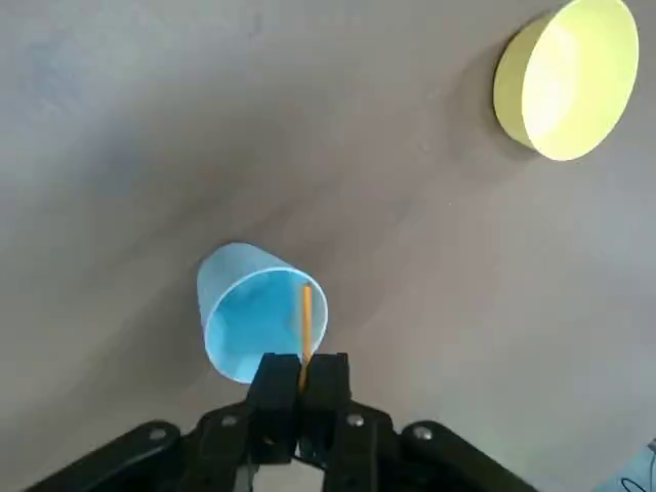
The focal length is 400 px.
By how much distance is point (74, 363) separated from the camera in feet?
0.926

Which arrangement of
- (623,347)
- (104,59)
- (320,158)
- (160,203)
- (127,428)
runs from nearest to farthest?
(104,59) < (160,203) < (320,158) < (127,428) < (623,347)

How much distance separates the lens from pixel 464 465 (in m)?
0.089

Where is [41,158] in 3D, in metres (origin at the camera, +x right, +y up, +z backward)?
(-0.172, 0.054, -0.233)

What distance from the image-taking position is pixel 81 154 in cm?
23.9

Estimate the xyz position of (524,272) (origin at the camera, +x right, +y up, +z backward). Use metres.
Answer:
(0.208, -0.024, -0.424)

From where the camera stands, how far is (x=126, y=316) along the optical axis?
0.284 m

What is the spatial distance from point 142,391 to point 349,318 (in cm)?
17.8

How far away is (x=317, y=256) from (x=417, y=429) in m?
0.230

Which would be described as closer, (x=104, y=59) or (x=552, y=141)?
(x=104, y=59)

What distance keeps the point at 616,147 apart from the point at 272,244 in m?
0.372

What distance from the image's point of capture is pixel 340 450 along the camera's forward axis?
0.295 ft

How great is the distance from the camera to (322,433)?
115 mm

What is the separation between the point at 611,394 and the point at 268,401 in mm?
680

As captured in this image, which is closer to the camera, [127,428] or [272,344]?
[272,344]

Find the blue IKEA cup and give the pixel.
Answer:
(261, 315)

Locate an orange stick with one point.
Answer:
[306,321]

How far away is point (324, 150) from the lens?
0.967 ft

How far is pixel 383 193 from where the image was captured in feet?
1.071
